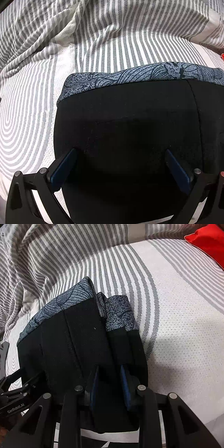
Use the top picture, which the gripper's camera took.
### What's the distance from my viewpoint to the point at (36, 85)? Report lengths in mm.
It's roughly 201 mm from the lens.

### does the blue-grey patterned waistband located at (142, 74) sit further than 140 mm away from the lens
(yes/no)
No.

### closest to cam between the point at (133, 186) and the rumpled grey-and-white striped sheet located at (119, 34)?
The point at (133, 186) is closer.

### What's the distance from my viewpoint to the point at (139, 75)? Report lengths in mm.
Roughly 95 mm.

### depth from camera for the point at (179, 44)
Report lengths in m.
Roughly 0.222 m.

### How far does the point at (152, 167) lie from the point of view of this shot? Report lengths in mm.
It's roughly 81 mm from the lens.

